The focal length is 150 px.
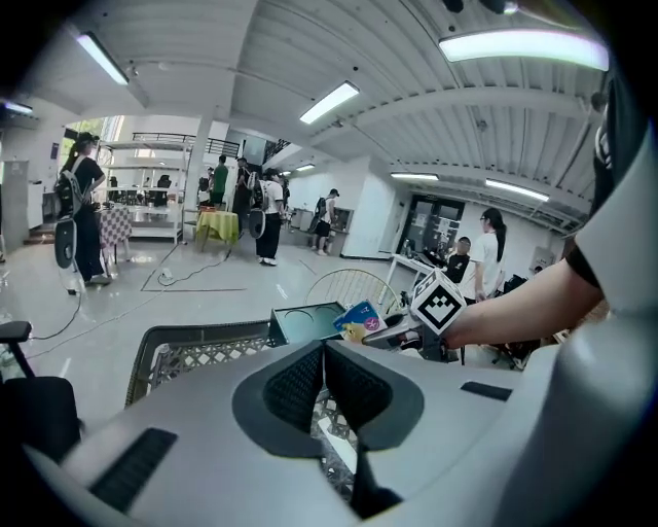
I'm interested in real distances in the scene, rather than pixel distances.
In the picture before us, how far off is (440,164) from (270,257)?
13.043 feet

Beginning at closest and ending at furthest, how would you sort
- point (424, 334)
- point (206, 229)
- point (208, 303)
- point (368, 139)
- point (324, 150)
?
point (424, 334) < point (208, 303) < point (206, 229) < point (368, 139) < point (324, 150)

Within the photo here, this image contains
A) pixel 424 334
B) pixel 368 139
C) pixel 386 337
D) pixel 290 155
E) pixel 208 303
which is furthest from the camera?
pixel 290 155

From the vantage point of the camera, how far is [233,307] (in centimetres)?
136.2

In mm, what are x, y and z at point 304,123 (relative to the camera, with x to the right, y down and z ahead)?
(-412, -2840, 2486)

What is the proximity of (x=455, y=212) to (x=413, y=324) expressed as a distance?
17.233ft

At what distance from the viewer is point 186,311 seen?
43.07 inches

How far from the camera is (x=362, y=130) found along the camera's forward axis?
238.5cm

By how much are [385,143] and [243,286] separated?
367.5 centimetres

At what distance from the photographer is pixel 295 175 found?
5.75m

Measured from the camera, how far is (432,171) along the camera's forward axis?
9.048 feet

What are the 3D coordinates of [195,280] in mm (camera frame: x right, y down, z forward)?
(-1539, 203, 1527)

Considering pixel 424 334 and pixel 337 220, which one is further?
pixel 337 220

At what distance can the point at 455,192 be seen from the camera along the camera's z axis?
323.9cm

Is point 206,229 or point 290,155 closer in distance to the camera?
point 206,229

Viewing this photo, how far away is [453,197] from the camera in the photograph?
10.943 ft

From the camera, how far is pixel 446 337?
209mm

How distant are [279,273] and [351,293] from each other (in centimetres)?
112.2

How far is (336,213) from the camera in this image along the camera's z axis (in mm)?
4047

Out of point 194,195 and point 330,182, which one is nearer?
point 194,195

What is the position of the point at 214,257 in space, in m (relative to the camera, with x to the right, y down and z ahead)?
(-1.766, -0.089, 2.165)

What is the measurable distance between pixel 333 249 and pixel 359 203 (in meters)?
1.33

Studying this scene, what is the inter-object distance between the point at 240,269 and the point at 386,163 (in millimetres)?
4203
